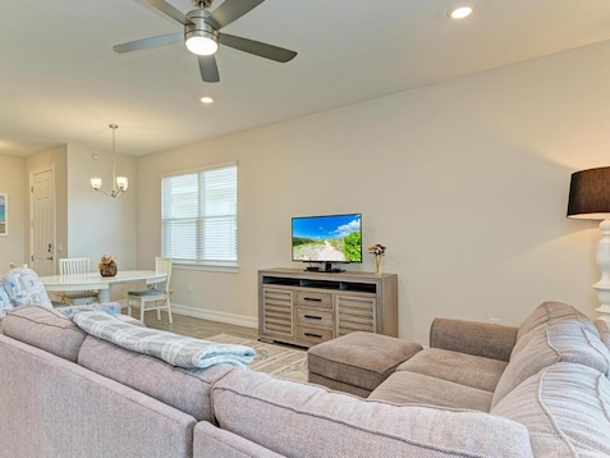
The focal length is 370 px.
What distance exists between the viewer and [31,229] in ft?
20.3

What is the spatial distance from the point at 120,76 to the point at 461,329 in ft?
11.2

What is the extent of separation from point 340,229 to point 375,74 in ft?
5.08

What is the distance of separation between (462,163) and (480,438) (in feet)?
10.9

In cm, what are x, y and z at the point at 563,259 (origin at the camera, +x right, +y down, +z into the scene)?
(207, 25, 321)

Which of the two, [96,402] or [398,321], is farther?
[398,321]

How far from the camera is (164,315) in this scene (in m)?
5.53

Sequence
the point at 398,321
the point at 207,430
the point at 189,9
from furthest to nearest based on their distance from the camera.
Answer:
1. the point at 398,321
2. the point at 189,9
3. the point at 207,430

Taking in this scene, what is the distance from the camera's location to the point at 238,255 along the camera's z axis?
5144 millimetres

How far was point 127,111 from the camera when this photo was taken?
4159 mm

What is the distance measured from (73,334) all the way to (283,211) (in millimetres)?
3439

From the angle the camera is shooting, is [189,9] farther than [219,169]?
No

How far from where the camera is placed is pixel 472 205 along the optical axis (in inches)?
141

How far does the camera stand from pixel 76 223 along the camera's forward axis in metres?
5.49

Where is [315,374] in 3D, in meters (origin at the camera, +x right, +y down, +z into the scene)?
(0.06, 0.93, 2.38)

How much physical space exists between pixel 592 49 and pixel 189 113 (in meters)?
3.74

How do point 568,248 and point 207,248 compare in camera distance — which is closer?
point 568,248

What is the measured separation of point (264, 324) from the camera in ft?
14.1

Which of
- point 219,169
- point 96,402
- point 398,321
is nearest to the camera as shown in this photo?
point 96,402

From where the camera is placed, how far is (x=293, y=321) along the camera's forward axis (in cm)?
409

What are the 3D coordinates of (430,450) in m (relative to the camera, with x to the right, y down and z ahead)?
(0.22, 0.39, 0.67)

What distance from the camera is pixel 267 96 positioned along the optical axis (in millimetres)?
3897

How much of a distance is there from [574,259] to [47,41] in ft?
14.5
